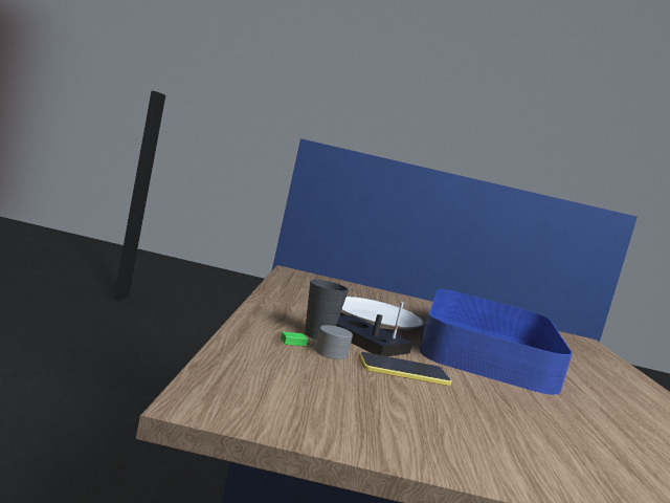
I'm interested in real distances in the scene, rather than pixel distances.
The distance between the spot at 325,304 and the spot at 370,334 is 10.6 cm.
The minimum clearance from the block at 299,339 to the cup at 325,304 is 3.3 cm.
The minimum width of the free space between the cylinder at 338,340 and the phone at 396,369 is 2.0 cm.
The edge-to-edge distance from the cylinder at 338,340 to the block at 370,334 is 5.7 cm.
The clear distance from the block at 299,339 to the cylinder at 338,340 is 1.5 cm.
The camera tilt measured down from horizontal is 8 deg.
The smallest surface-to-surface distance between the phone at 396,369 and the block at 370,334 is 1.1 cm.
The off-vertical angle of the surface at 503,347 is 0 deg.
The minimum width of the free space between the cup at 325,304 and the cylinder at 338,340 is 2.9 cm.
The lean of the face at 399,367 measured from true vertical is 89 deg.
